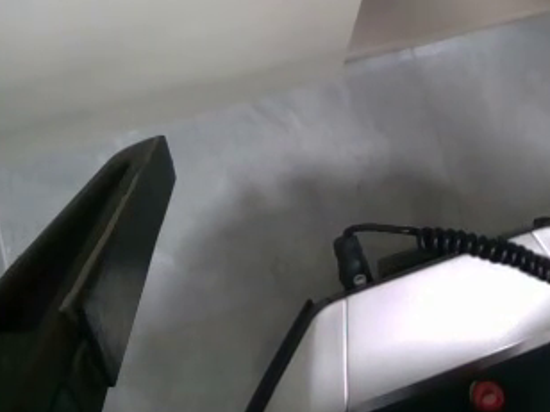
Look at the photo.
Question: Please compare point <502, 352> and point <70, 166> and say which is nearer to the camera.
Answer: Point <502, 352> is closest.

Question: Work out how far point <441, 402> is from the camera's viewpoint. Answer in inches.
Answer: It's roughly 19.0in from the lens.

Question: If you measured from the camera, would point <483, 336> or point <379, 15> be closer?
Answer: Closer: point <483, 336>

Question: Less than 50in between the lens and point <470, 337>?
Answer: yep

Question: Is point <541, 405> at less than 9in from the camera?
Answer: nope

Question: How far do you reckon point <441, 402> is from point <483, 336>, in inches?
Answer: I get 2.6in.

